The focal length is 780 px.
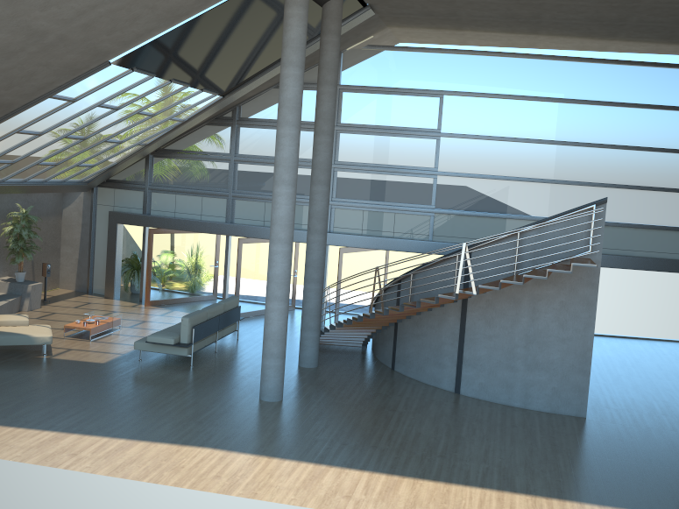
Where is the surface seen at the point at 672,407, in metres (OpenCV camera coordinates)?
(5.90, 2.72, 13.73)

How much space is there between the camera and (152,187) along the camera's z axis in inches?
784

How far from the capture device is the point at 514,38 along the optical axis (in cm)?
1786

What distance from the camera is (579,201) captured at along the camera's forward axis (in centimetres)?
1785

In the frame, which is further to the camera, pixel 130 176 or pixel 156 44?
pixel 130 176

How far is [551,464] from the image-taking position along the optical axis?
10563mm

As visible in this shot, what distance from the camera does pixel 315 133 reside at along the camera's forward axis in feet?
47.2

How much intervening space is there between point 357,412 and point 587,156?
8.99 metres

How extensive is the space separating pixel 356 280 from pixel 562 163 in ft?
18.2

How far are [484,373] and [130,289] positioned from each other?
12104 mm

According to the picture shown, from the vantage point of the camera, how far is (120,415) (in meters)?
11.4

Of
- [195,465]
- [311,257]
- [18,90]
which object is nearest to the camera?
[195,465]

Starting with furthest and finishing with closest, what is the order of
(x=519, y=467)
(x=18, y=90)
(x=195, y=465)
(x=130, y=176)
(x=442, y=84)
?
(x=130, y=176)
(x=442, y=84)
(x=18, y=90)
(x=519, y=467)
(x=195, y=465)

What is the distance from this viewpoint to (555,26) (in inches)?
639

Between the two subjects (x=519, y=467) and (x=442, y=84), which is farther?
(x=442, y=84)

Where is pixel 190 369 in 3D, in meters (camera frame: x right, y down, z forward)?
(-2.68, 2.07, 14.16)

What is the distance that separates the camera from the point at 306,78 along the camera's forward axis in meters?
18.4

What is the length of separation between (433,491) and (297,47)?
6.79 meters

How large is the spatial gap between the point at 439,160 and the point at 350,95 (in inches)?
102

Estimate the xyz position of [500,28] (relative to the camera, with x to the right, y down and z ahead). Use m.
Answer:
(3.55, -4.97, 16.85)

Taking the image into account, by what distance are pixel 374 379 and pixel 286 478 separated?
4930 millimetres

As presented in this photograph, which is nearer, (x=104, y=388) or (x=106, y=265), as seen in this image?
(x=104, y=388)

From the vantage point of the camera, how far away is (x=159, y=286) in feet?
65.5
